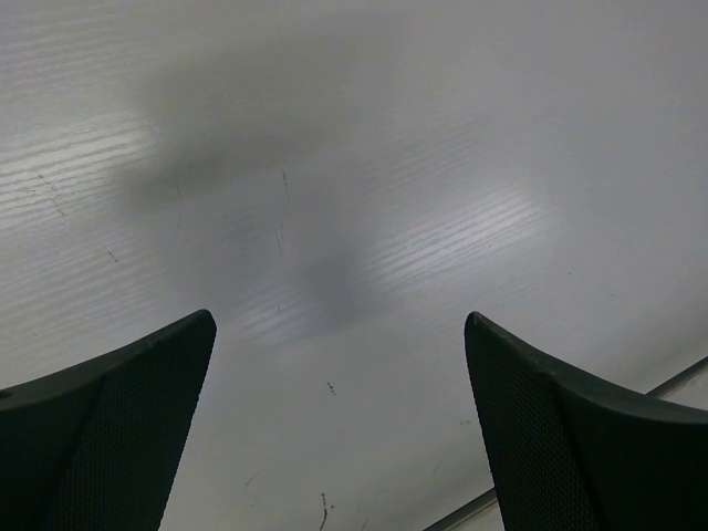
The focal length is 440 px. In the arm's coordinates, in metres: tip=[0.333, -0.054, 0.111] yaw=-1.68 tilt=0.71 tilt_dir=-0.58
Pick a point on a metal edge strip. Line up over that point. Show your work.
Metal edge strip: pixel (675, 382)
Spot straight below the gripper: (278, 255)
Error right in the image ≈ 0.380 m
Error up in the image ≈ -0.156 m
Image right, in the arm's axes = (cos(yaw), sin(yaw)) = (cos(-1.68), sin(-1.68)) = (-0.109, -0.994)
Image up, in the arm's axes = (-sin(yaw), cos(yaw)) = (0.994, -0.109)
Move = error right * image right + error up * image up = 0.380 * (-0.109, -0.994) + (-0.156) * (0.994, -0.109) = (-0.196, -0.361) m
Target = tip + move = (0.333, -0.054) + (-0.196, -0.361) = (0.137, -0.415) m
Distance to move = sqrt((-0.196)^2 + (-0.361)^2) = 0.411 m
Lined up already (within 0.02 m)? 0.411 >= 0.02, so no
